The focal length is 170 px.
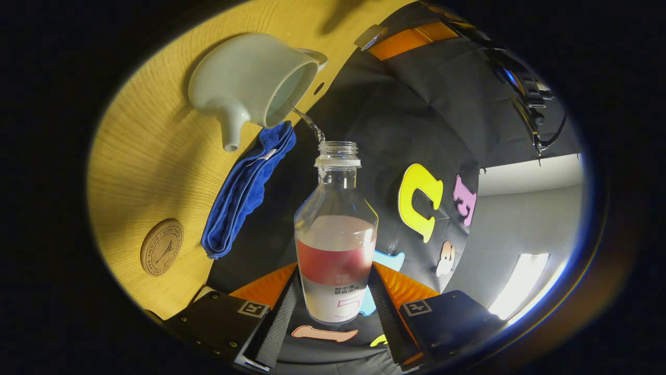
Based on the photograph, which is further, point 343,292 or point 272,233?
point 272,233

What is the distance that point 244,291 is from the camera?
79 mm

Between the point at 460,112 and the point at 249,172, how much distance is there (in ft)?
2.747

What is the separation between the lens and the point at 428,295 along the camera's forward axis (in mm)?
71

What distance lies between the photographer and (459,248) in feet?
2.668

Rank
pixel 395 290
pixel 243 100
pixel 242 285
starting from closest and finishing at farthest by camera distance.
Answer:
pixel 243 100 → pixel 395 290 → pixel 242 285

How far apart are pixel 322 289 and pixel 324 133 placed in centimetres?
53.7

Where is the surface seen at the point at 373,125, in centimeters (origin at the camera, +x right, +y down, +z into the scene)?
(13.8, -26.4, 53.7)

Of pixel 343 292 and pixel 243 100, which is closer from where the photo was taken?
pixel 243 100

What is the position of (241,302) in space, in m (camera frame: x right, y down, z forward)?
(-0.050, 0.067, 0.060)

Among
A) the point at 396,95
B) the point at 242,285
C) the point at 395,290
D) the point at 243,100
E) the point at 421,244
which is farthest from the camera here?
the point at 421,244

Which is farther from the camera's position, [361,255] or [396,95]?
[396,95]

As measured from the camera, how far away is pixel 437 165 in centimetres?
61.8

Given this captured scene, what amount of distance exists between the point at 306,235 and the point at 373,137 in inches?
21.36

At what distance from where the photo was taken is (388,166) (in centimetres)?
59.3

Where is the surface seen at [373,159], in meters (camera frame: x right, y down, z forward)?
(0.139, -0.132, 0.580)

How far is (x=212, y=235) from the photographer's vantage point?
13.3 centimetres

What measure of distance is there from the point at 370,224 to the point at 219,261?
520 millimetres

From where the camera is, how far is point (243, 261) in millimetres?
408

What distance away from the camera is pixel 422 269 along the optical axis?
0.647 m

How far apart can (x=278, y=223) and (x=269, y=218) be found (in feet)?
0.098

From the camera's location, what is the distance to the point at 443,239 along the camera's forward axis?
28.83 inches
